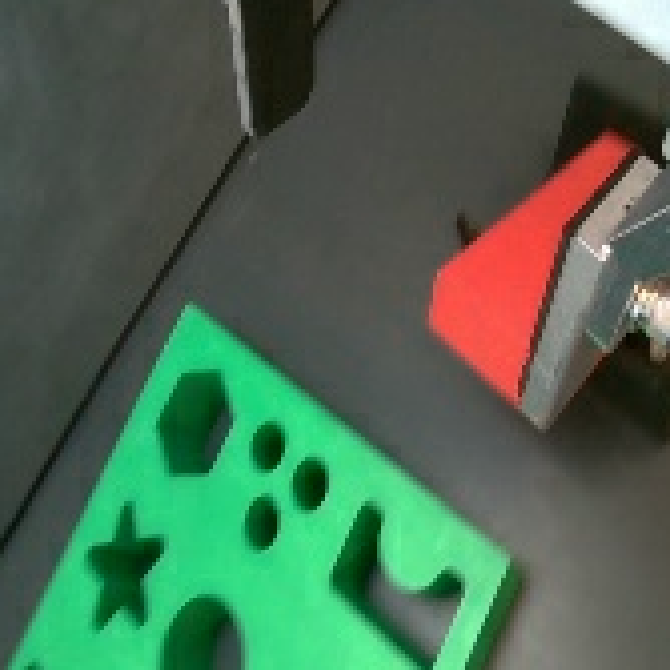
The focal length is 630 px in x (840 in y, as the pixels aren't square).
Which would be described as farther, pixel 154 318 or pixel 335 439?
pixel 154 318

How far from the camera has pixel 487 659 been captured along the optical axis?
1.067 ft

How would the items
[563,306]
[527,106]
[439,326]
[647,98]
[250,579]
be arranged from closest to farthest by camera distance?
[563,306], [439,326], [250,579], [647,98], [527,106]

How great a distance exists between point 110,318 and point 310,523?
8.82 inches

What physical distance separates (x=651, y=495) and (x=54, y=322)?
399 millimetres

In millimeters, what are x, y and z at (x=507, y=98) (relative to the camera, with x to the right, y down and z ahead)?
(114, -117, 411)

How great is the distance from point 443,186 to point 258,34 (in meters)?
0.28

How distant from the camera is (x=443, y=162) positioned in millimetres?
416

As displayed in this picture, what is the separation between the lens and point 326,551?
1.059 ft

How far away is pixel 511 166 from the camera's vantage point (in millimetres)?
397

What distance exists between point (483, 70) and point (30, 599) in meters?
0.42

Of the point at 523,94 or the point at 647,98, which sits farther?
the point at 523,94

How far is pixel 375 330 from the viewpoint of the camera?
402 millimetres

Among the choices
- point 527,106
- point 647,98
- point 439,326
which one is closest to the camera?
point 439,326

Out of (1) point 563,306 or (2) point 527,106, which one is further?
(2) point 527,106

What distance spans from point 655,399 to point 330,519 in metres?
0.16

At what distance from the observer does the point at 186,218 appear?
1.560 ft

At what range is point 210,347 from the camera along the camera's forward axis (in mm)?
386

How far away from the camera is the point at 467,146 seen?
41.3 centimetres

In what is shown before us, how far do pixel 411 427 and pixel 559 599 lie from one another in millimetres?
110

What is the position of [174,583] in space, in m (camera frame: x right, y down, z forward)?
(-0.090, 0.105, 0.352)

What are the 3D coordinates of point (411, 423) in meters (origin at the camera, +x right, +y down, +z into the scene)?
(0.046, 0.040, 0.377)

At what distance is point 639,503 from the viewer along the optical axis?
0.32 meters
